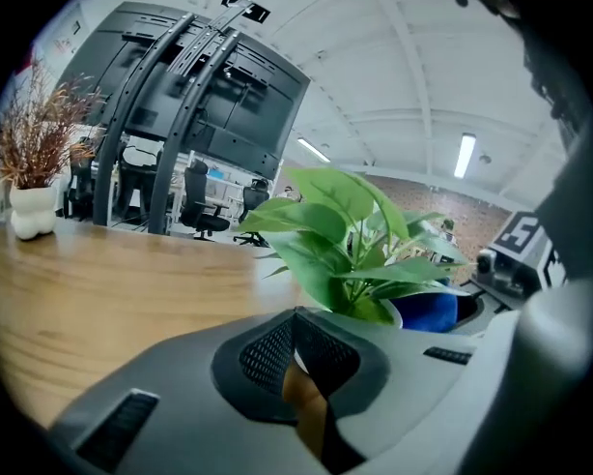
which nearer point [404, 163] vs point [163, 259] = point [163, 259]
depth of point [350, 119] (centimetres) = 225
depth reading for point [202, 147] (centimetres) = 43
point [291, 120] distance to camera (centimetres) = 63
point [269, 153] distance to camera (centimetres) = 62
